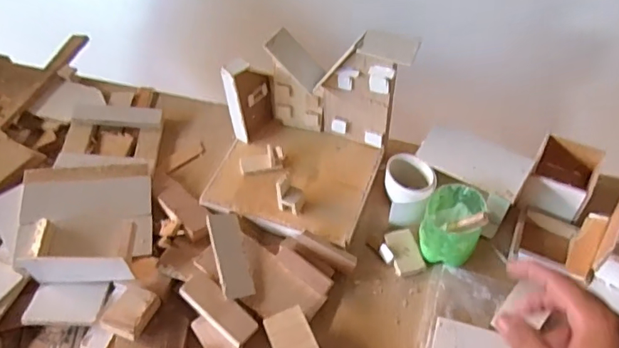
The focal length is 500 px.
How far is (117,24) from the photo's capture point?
138.4 cm

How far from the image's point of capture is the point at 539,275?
1.187ft

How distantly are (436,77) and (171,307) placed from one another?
2.599 feet

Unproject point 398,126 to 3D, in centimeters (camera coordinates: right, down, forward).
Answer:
(19.9, -10.7, 111.0)

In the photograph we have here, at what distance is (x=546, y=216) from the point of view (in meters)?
0.557

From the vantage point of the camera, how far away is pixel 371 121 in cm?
56.7

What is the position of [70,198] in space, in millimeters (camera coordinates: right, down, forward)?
(-261, 26, 544)

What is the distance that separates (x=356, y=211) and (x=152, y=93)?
355 millimetres

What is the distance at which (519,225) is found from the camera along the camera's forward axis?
1.784ft

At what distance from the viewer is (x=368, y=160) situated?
0.585 meters

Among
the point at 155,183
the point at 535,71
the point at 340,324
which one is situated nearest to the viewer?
the point at 340,324

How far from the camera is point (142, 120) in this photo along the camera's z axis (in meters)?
0.658

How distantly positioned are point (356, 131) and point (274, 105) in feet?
0.346

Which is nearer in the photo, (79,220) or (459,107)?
(79,220)

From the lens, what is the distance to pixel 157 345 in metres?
0.464

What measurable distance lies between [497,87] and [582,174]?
18.78 inches

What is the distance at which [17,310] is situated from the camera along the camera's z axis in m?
0.494

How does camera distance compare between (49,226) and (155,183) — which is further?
(155,183)

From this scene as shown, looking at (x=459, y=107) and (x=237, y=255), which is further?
(x=459, y=107)

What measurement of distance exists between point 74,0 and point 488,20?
3.443 ft

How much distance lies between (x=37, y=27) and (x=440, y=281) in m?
1.265

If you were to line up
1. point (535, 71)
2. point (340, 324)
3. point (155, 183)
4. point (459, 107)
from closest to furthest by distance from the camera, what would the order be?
point (340, 324), point (155, 183), point (535, 71), point (459, 107)

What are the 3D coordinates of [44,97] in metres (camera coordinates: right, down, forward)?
(-0.365, -0.105, 0.686)
